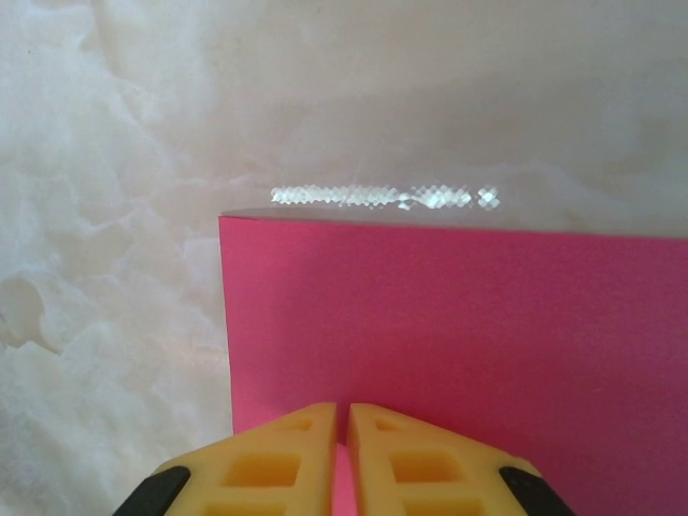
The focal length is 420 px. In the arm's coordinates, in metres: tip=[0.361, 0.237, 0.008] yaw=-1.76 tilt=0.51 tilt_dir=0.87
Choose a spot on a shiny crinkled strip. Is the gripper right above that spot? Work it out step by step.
Shiny crinkled strip: at (435, 198)
Going straight down, the gripper lands at: (347, 422)
Error right in the image ≈ 0.018 m
Error up in the image ≈ 0.049 m
Image right, in the arm's axes = (cos(yaw), sin(yaw)) = (cos(-1.76), sin(-1.76)) = (-0.188, -0.982)
Image up, in the arm's axes = (-sin(yaw), cos(yaw)) = (0.982, -0.188)
Move = error right · image right + error up · image up = 0.018 · (-0.188, -0.982) + 0.049 · (0.982, -0.188) = (0.045, -0.027) m
Goal = tip + move = (0.361, 0.237) + (0.045, -0.027) = (0.406, 0.210) m
Distance to move = √(0.045² + (-0.027)²) = 0.052 m
Lined up (within 0.02 m)? 0.052 ≥ 0.02, so no
